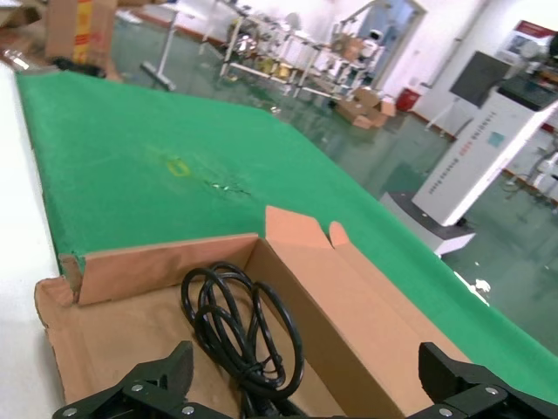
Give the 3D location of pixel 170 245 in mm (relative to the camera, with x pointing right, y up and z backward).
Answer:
(-96, -30, -297)

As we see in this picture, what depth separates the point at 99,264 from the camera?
258 millimetres

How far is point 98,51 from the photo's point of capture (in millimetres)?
1432

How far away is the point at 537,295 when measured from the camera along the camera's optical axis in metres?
2.702

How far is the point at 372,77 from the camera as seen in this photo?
621.6cm

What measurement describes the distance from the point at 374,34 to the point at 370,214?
5360 millimetres

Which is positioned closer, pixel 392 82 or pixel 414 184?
pixel 414 184

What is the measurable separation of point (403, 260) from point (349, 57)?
468.0 centimetres

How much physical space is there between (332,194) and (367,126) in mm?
4533

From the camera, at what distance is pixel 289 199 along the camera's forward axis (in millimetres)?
580

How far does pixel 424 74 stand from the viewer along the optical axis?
6388 mm

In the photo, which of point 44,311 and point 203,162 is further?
point 203,162

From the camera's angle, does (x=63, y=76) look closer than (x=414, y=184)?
Yes

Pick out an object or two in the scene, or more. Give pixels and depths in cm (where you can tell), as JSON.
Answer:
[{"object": "looped cord", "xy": [239, 324]}, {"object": "carton floor", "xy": [113, 333], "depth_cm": 26.8}]

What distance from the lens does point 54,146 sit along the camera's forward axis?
1.385 feet

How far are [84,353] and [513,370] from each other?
1.688ft

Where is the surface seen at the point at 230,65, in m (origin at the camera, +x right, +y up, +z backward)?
(-0.675, 1.954, -4.571)

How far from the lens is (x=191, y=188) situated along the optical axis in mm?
481
